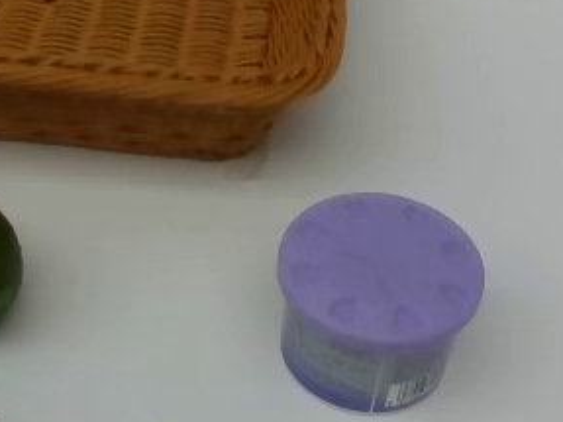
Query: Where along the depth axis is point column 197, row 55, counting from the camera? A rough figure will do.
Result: 628 millimeters
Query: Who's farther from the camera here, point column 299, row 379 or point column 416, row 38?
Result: Point column 416, row 38
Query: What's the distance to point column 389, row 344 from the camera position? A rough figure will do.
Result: 431 millimeters
